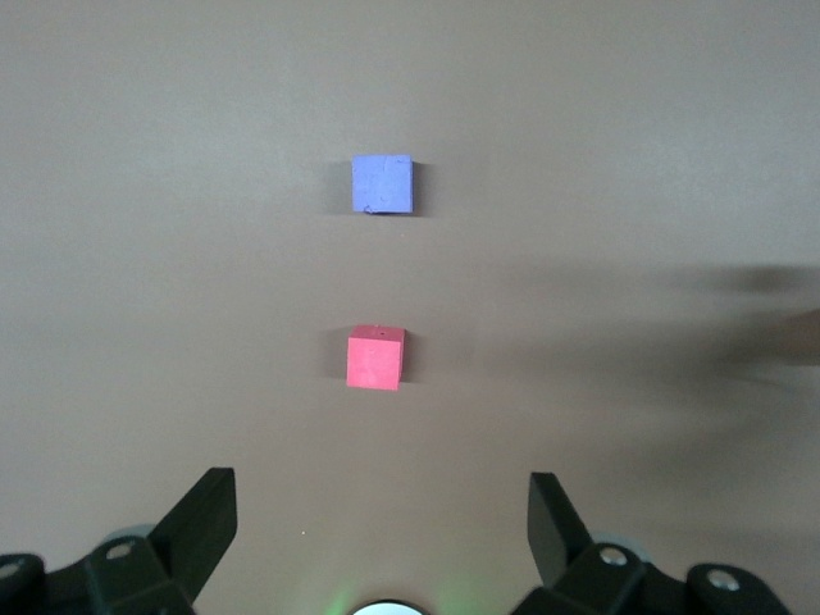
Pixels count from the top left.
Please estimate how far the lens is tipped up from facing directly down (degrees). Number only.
12
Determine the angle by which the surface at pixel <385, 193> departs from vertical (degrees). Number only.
88
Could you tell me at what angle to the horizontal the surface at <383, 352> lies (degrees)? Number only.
2
